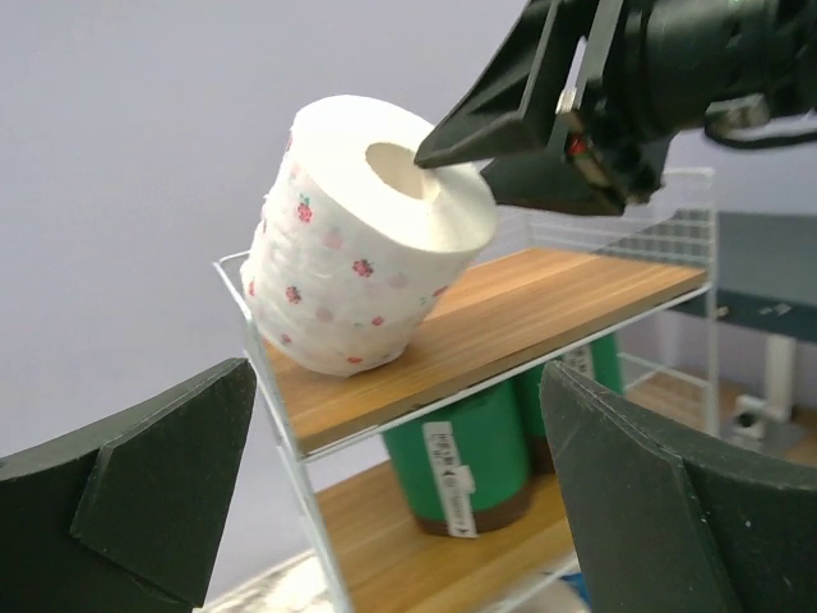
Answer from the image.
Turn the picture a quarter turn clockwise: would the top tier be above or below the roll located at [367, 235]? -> below
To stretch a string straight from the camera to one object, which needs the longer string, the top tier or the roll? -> the top tier
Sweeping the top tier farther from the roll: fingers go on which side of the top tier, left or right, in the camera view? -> left
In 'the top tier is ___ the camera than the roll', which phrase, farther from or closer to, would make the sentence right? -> farther from
